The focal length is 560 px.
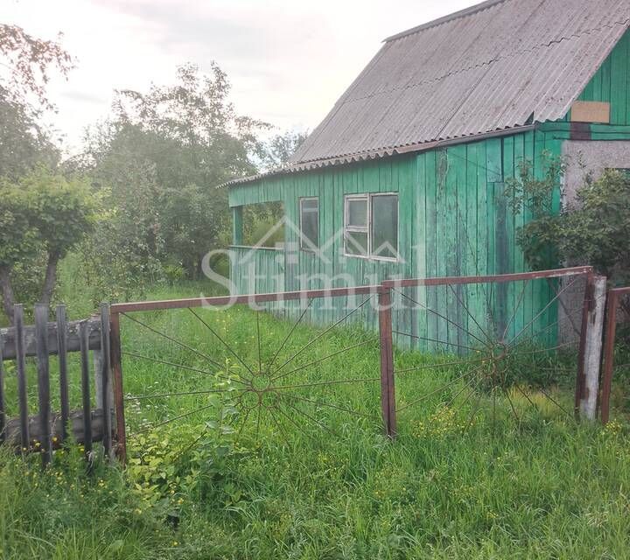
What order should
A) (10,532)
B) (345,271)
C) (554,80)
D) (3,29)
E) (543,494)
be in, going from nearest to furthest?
(10,532)
(543,494)
(554,80)
(345,271)
(3,29)

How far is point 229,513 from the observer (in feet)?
11.4

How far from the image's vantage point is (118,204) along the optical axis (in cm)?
1359

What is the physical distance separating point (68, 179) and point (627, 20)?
8.65 meters

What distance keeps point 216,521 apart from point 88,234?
6541 millimetres

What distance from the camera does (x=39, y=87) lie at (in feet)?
41.5

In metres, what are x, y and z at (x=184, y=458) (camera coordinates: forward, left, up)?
(3.84, 0.90, -1.22)

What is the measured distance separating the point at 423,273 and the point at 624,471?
3.98 m

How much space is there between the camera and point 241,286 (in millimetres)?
12727

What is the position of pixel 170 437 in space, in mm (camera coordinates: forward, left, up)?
(3945, 1022, -1115)

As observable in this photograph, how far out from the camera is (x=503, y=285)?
695 cm

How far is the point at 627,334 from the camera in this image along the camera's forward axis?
6477 mm

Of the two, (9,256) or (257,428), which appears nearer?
(257,428)

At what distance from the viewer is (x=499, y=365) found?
612 centimetres

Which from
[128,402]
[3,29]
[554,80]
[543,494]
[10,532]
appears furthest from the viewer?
[3,29]

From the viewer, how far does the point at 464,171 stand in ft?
23.1

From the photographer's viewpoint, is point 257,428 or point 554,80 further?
point 554,80

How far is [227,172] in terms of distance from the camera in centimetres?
1792

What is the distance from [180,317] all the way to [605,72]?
6730mm

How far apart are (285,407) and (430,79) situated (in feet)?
23.7

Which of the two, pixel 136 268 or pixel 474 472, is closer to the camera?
pixel 474 472

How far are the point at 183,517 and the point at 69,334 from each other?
137cm

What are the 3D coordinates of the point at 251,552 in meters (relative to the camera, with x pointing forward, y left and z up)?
(3.06, 0.35, -1.49)
